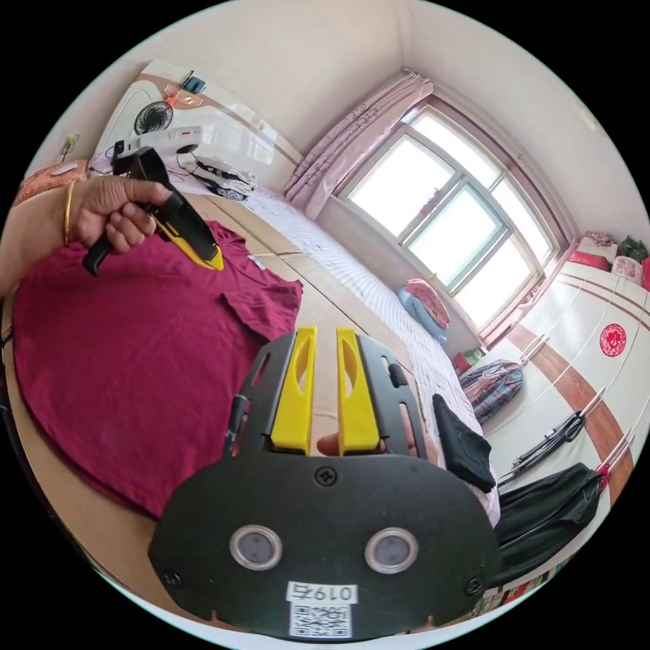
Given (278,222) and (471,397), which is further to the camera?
(471,397)

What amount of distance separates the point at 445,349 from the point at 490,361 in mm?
879

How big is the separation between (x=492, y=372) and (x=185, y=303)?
3033mm

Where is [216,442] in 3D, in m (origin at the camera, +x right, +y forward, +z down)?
(-0.142, 0.195, 0.145)

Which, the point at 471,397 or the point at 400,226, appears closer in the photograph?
the point at 471,397

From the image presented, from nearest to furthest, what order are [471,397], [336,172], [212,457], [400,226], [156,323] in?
[212,457]
[156,323]
[471,397]
[336,172]
[400,226]

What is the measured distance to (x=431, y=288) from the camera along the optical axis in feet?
7.60

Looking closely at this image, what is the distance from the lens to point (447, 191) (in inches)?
92.98

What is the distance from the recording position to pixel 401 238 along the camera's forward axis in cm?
285.0

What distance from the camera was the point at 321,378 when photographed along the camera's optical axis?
17.34 inches

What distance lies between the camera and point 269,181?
220.9 cm

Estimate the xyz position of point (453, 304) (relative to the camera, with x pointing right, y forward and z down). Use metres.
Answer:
(2.229, 2.831, -0.449)

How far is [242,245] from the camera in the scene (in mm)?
648

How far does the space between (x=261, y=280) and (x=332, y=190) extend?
2843 millimetres

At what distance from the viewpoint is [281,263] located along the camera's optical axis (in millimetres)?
784

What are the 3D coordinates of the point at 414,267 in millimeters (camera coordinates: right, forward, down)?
(1411, 2737, -996)

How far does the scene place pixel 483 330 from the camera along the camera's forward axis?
301.2 cm

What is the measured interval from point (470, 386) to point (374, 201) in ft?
10.73

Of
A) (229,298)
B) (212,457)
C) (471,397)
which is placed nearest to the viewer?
(212,457)

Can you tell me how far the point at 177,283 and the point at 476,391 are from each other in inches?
117.27

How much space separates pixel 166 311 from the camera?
269mm

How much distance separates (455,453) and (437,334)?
2.15m

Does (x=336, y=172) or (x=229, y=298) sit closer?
(x=229, y=298)
